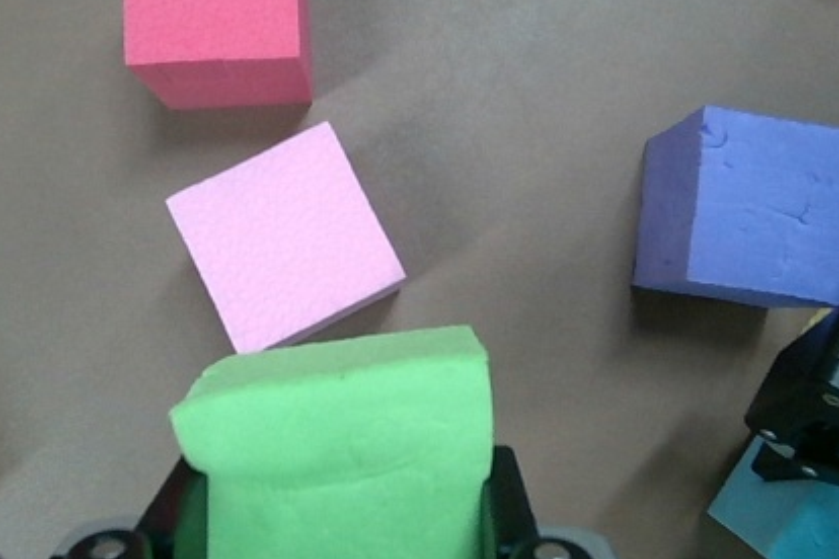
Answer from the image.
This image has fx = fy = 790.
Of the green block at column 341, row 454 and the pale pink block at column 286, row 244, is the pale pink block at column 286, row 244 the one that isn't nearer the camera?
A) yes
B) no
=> A) yes
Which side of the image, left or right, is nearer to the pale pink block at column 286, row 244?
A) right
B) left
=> B) left
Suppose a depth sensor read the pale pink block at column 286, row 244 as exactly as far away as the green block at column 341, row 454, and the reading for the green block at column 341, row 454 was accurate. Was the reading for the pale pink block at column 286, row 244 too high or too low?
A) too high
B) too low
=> B) too low
